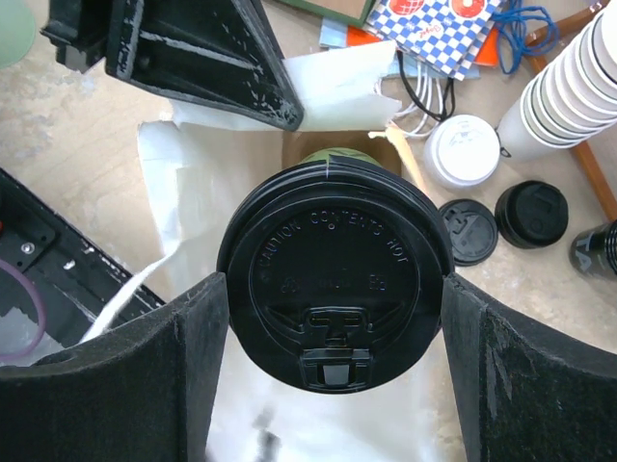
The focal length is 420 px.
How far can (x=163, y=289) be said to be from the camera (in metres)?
0.537

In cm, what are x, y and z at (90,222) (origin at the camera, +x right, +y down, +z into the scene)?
(-27.4, -1.0, 54.8)

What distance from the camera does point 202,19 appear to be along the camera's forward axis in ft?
0.589

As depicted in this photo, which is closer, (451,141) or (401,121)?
(451,141)

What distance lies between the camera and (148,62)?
0.614ft

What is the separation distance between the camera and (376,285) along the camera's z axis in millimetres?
144

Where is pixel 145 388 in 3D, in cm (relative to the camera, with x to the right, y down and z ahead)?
(-3.1, 3.0, 8.2)

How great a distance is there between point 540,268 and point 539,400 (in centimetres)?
53.7

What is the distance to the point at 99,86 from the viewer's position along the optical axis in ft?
1.864

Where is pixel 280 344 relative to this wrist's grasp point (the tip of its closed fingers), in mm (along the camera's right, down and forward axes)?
(-20, 23, 3)

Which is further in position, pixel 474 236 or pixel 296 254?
pixel 474 236

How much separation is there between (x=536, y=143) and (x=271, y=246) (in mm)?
423

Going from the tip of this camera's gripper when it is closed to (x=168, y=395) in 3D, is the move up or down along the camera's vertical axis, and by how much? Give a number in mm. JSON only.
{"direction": "down", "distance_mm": 18}

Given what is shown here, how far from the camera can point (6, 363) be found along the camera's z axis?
20.39 inches

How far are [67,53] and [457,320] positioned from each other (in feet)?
0.546

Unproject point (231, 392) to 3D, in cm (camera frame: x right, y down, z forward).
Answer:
(-9.2, 19.6, 51.3)

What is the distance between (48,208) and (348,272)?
1.756 feet

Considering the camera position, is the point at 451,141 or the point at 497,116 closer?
the point at 451,141

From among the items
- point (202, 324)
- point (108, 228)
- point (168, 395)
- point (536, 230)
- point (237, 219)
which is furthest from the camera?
point (108, 228)

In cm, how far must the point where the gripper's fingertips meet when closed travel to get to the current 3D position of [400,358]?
3.8

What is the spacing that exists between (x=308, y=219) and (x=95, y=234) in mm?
488

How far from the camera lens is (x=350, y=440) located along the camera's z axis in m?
0.510

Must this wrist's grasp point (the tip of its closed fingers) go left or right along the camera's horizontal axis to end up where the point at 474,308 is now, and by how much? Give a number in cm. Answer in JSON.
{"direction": "right", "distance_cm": 3.4}

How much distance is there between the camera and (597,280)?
532mm

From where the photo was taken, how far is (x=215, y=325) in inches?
4.95

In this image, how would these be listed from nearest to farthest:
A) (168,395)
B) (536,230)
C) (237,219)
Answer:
1. (168,395)
2. (237,219)
3. (536,230)

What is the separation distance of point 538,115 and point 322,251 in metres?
0.394
